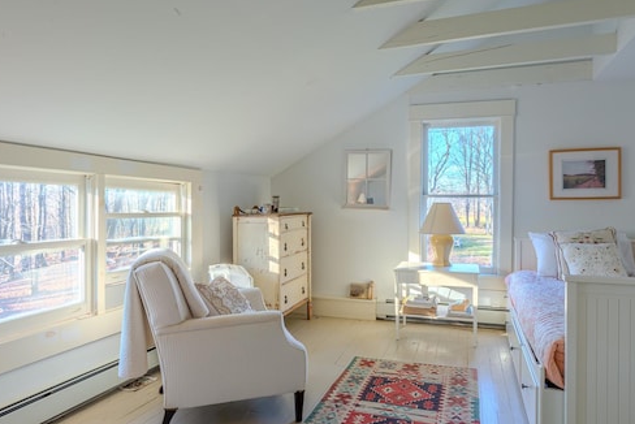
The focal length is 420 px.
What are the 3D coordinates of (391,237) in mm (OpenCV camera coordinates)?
(791, 276, 4513)

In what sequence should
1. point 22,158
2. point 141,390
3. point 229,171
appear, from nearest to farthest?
point 22,158 < point 141,390 < point 229,171

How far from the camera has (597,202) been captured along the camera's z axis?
3895 mm

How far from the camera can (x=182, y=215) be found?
11.7 ft

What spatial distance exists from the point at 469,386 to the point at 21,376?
8.85ft

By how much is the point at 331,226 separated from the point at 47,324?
116 inches

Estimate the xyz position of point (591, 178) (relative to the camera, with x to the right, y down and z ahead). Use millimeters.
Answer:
(2520, -302, 3894)

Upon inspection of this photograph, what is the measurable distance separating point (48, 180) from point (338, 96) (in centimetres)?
226

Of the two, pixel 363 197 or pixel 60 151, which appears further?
pixel 363 197

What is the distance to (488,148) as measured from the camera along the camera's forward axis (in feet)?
14.0

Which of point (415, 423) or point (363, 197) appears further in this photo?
point (363, 197)

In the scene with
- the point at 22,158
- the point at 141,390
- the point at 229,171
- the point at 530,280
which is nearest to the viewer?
the point at 22,158

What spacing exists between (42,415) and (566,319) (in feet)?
8.94

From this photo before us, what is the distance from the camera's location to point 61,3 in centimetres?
151

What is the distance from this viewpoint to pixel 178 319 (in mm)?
2134

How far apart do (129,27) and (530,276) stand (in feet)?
11.4

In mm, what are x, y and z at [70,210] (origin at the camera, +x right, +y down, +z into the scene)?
(-1549, -10, 2624)

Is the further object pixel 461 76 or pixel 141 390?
pixel 461 76

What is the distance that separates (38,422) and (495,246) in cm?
394

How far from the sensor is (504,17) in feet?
9.49

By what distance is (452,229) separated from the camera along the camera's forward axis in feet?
12.6

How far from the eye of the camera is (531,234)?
12.9ft

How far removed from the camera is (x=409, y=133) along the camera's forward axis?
4431 millimetres
